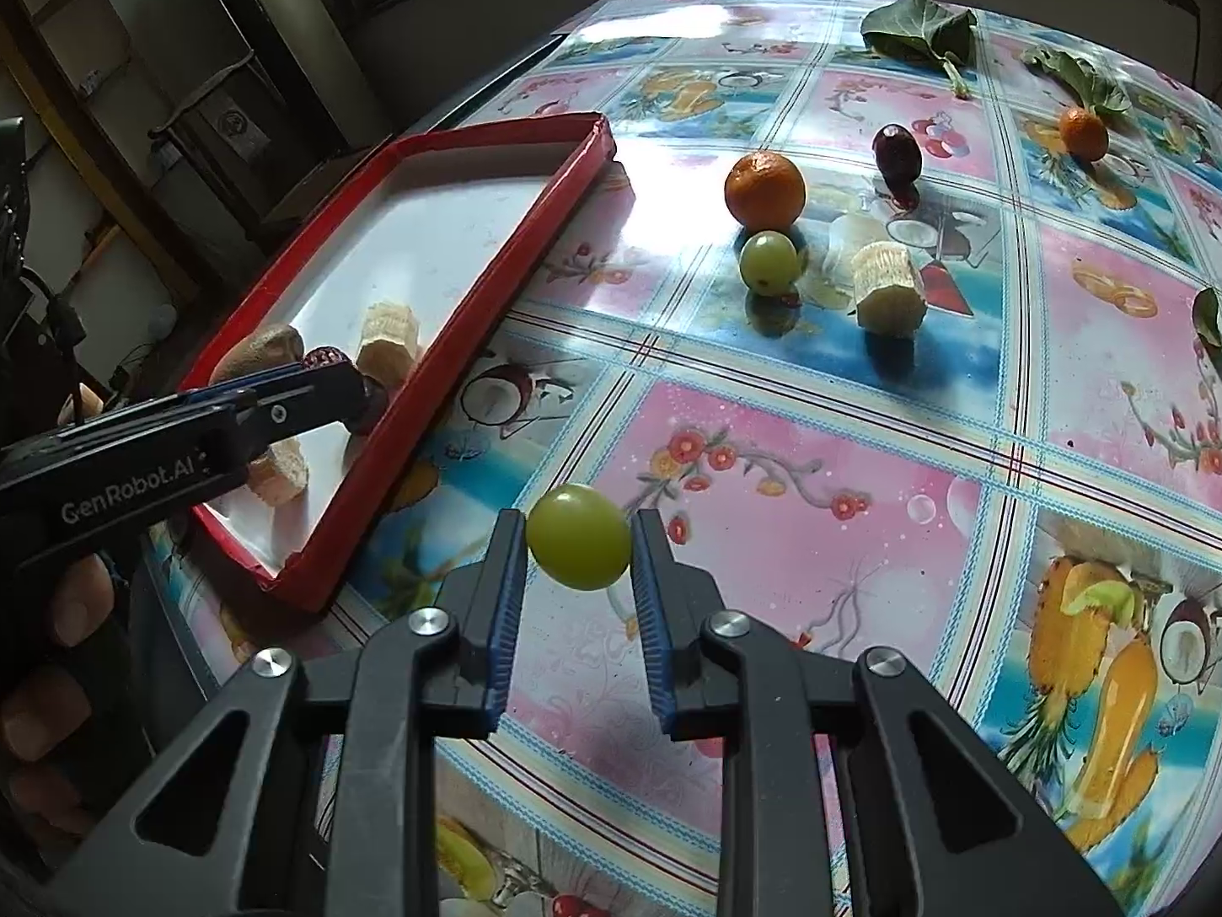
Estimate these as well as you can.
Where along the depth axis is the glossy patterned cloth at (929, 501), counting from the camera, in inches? The glossy patterned cloth at (929, 501) sits about 5.1 inches away.
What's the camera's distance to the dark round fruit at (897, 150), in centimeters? 19.1 centimeters from the camera.
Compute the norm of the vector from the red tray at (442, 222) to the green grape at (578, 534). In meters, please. The distance is about 0.255 meters.
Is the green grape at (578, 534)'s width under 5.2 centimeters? yes
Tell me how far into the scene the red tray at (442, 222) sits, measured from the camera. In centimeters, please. I'd estimate 30.6 centimeters.
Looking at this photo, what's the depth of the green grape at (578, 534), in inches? It's about 4.3 inches away.
